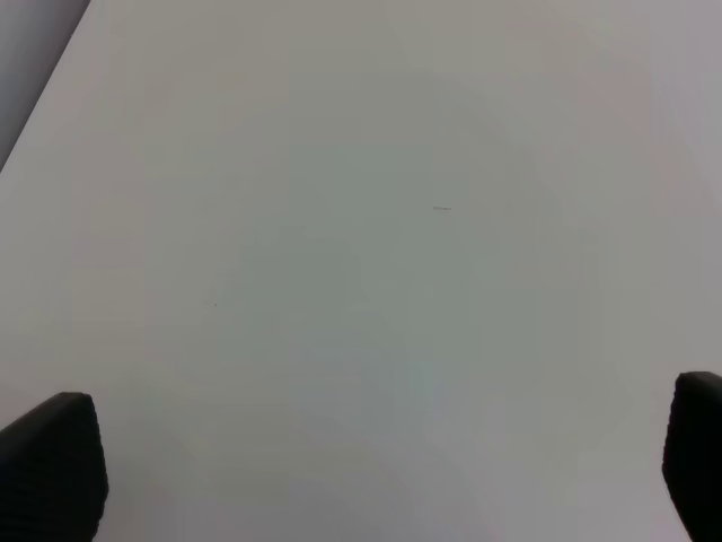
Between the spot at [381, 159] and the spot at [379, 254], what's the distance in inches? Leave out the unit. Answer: 3.1
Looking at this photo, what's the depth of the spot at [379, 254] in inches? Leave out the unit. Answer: 16.9
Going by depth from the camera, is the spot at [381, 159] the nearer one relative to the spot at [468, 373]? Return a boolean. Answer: False
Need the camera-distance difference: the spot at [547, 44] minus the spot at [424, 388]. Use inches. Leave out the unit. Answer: 6.1
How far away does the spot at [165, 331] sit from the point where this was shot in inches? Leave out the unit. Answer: 15.6
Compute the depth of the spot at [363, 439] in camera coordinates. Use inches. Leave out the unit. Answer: 14.4
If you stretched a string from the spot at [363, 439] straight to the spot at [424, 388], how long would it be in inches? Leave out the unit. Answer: 1.8
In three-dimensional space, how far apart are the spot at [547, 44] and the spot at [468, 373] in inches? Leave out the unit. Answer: 11.4
